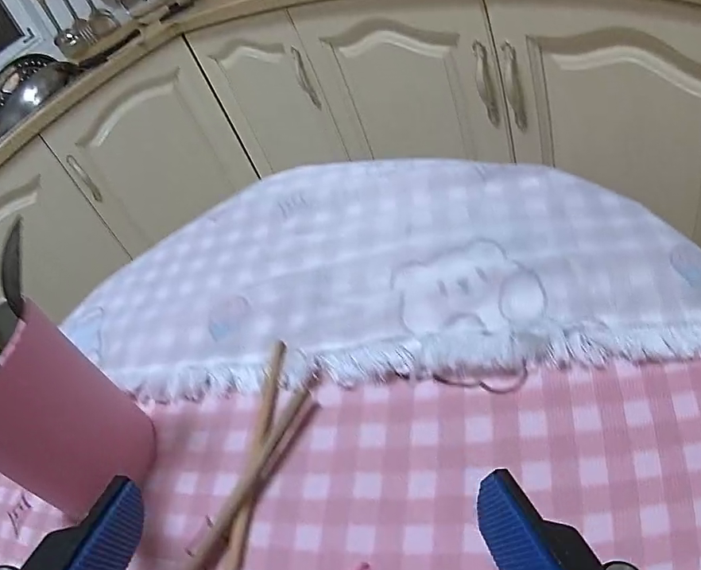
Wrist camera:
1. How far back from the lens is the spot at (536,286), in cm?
Roughly 24.4 cm.
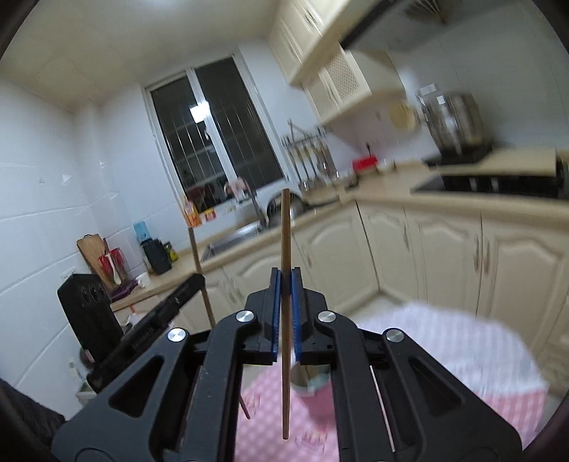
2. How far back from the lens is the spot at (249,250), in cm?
Roughly 115.6 cm.
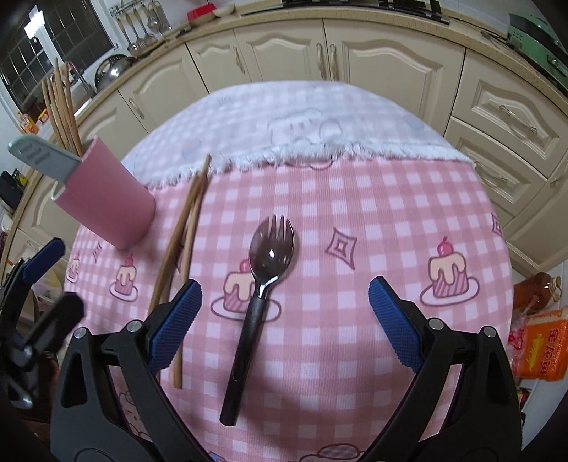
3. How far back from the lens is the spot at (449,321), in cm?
Roughly 11.0 cm.
